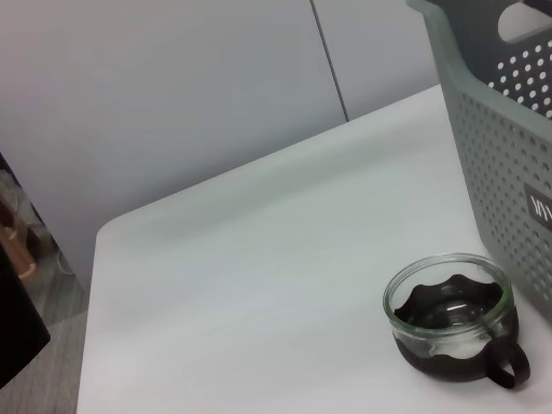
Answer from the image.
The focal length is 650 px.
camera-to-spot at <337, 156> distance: 28 in
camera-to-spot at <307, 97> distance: 32 in
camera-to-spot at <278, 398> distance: 17 in
